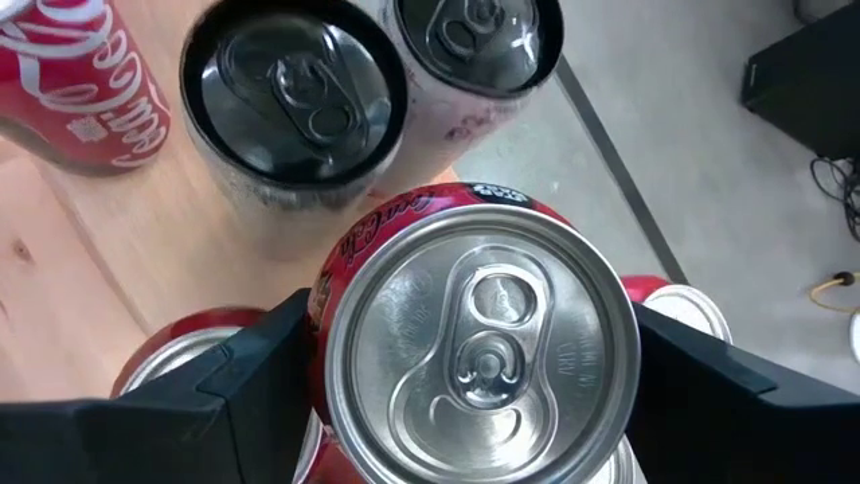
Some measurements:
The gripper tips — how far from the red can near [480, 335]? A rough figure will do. 4 centimeters
